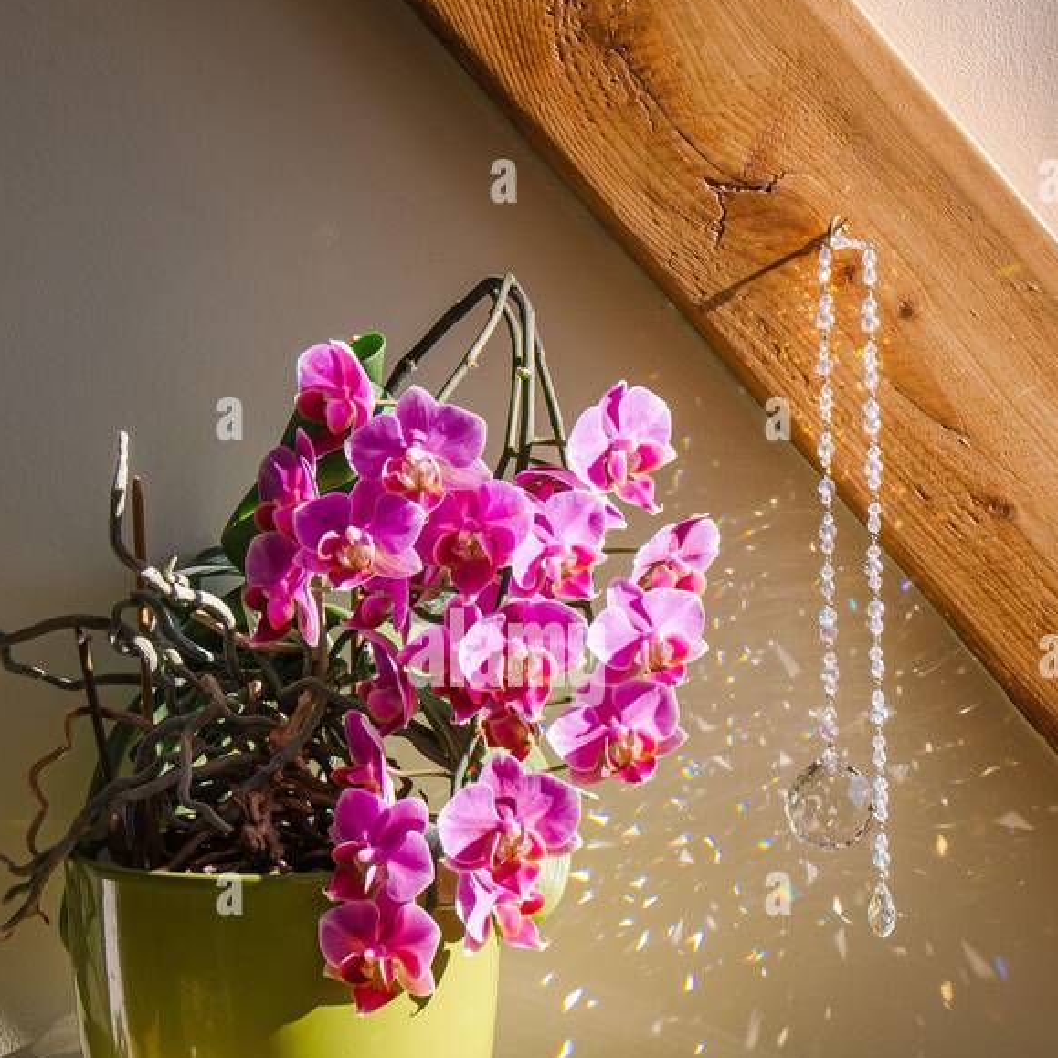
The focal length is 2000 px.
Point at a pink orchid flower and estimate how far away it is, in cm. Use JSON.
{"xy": [507, 848], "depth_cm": 62.6}
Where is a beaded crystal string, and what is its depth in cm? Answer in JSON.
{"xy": [830, 773], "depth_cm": 75.2}
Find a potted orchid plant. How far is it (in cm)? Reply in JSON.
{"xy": [340, 777], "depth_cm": 65.6}
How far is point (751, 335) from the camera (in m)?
0.777
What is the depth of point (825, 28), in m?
0.757
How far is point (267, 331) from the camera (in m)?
0.817
